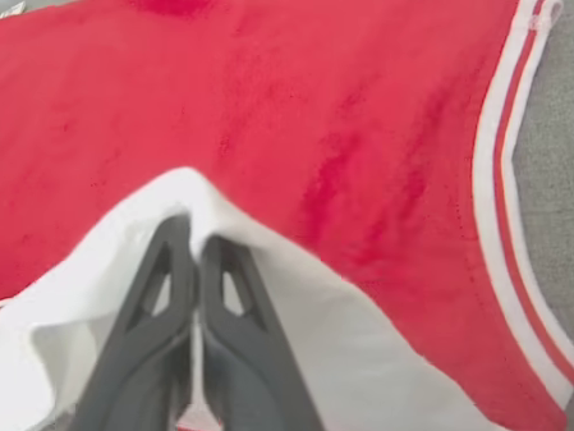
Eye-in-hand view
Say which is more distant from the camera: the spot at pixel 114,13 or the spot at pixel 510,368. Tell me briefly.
The spot at pixel 114,13 lies farther out.

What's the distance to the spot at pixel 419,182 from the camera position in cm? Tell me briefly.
23.8 centimeters or so.

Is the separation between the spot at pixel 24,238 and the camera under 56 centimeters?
Yes

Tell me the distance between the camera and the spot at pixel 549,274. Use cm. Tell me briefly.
About 21.3 centimeters from the camera.

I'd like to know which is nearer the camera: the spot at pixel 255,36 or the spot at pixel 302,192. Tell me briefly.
The spot at pixel 302,192.

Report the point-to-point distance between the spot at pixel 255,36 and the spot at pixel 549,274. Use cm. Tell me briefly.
Somewhere around 17.7 centimeters.

